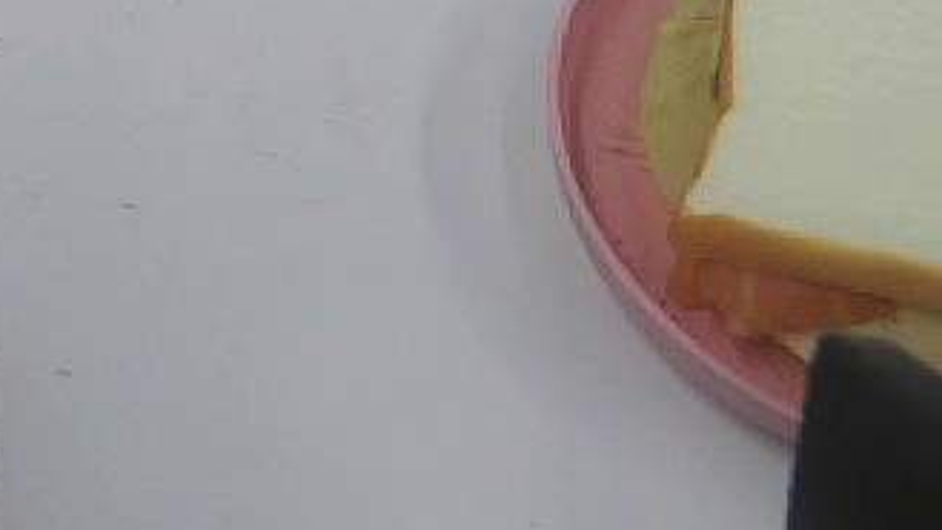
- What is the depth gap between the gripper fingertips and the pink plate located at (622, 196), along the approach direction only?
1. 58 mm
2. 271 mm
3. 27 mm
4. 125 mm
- 2
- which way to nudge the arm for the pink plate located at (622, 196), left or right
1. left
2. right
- 2
